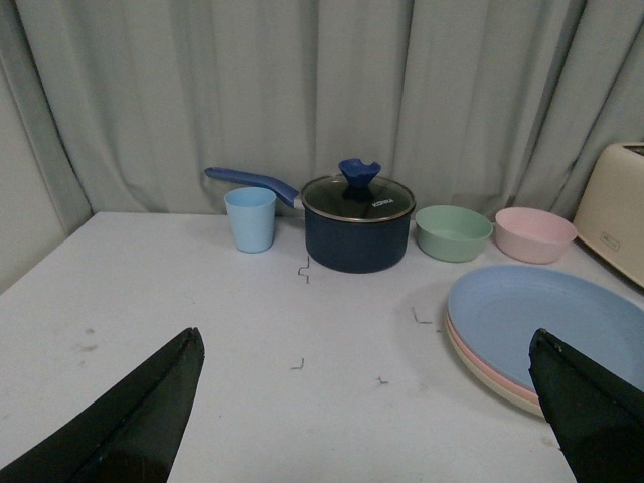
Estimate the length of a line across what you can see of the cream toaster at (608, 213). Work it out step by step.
Real size ≈ 17.9 cm
Opposite edges: (608, 146), (608, 262)
Size in the image = 262 − 146 = 116 px
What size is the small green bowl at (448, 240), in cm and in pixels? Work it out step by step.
Real size ≈ 11.0 cm
Opposite edges: (417, 233), (490, 233)
Size in the image = 490 − 417 = 73 px
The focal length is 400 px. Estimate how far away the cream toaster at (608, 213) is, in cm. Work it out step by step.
Depth = focal length × real size ÷ size in the image = 400 × 17.9 ÷ 116 = 61.7 cm
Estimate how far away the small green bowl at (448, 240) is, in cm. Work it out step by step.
Depth = focal length × real size ÷ size in the image = 400 × 11.0 ÷ 73 = 60.3 cm
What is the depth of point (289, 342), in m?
0.456
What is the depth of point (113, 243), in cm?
63.8
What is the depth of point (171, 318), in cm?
49.3
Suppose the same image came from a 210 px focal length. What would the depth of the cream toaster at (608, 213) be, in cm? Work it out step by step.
Depth = focal length × real size ÷ size in the image = 210 × 17.9 ÷ 116 = 32.4 cm
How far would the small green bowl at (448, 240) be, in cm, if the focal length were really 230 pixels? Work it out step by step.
Depth = focal length × real size ÷ size in the image = 230 × 11.0 ÷ 73 = 34.7 cm
